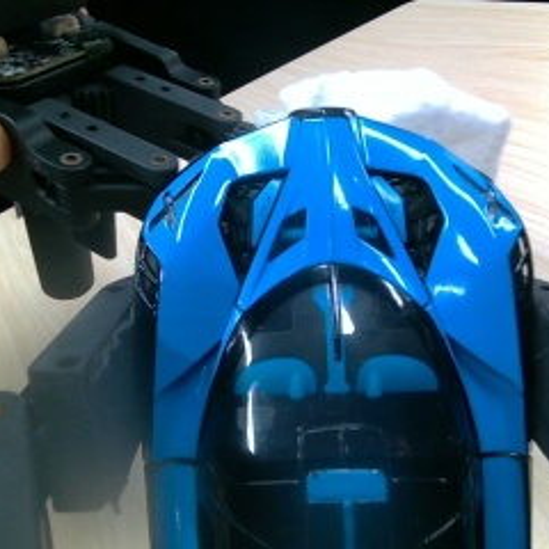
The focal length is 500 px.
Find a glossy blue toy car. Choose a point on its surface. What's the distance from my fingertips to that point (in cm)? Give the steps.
Where the fingertips would meet: pixel (319, 312), depth ≈ 11.2 cm
Glossy blue toy car: pixel (332, 257), depth ≈ 7.1 cm
Ahead = object depth - fingertip depth = 7.1 - 11.2 = -4.1 cm
Right of the fingertips ≈ -0.1 cm
Down from the fingertips ≈ -1.1 cm
Total distance = √(ahead² + right² + down²) = √((-4.1)² + (-0.1)² + (-1.1)²) = 4.2 cm
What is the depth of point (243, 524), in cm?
6.8
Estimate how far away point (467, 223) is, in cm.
7.7
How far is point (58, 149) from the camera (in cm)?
12.9
